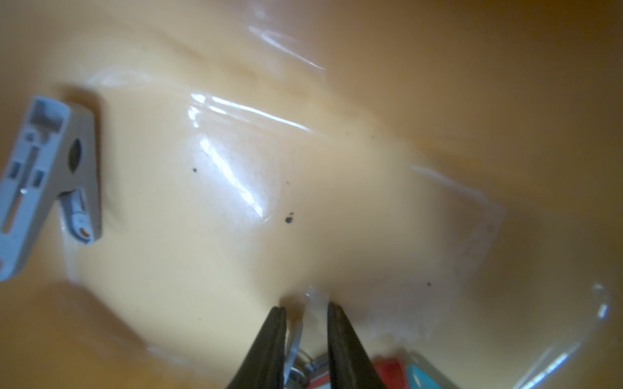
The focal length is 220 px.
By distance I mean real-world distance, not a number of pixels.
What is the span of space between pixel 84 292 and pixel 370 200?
0.135 meters

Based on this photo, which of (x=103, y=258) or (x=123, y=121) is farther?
(x=103, y=258)

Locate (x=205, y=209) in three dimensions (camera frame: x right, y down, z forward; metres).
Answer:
(-0.039, 0.006, 0.084)

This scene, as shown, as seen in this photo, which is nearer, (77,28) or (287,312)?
(77,28)

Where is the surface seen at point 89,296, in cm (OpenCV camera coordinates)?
(-10.3, 4.6, 10.3)

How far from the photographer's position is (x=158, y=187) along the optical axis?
0.272 ft

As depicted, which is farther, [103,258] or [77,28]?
[103,258]

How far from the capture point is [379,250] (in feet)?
0.272

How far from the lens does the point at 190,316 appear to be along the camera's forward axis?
0.104 meters

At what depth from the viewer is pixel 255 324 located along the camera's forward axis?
4.00 inches

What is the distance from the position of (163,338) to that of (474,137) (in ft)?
0.520

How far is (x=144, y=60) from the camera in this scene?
0.222ft

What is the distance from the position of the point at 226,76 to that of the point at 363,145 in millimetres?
48

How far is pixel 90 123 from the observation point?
7.3 centimetres

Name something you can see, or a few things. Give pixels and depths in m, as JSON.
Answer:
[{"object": "pale pin", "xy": [293, 337], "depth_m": 0.099}]

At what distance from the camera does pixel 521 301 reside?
84mm

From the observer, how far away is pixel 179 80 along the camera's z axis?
0.228ft

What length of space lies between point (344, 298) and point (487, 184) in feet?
0.213
